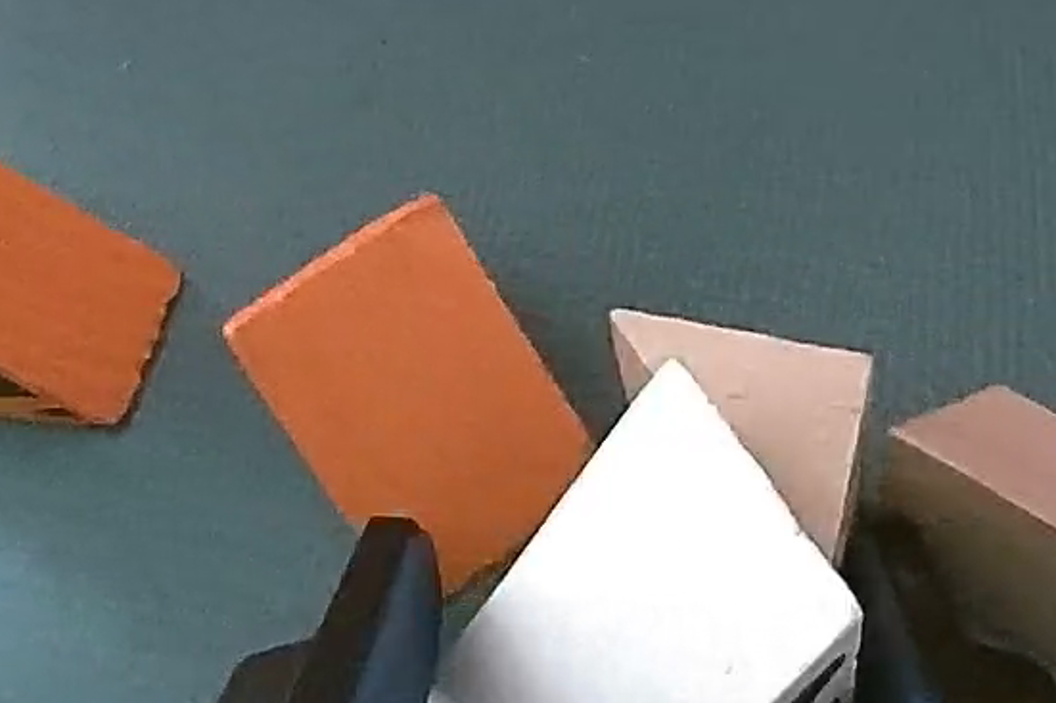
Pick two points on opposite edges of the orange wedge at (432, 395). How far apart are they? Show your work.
Real size ~ 2.9 cm
Opposite edges: (315, 474), (524, 335)
Size in pixels = sqrt((524 - 315)**2 + (474 - 335)**2) = 251 px
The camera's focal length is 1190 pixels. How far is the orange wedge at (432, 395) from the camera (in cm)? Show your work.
Distance from the camera = focal length * real size / size in pixels = 1190 * 2.9 / 251 = 13.7 cm
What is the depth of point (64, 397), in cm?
15.0
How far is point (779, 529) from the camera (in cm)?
9.5
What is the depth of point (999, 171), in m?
0.17
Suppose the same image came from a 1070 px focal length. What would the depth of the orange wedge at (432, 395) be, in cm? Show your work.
Distance from the camera = focal length * real size / size in pixels = 1070 * 2.9 / 251 = 12.4 cm
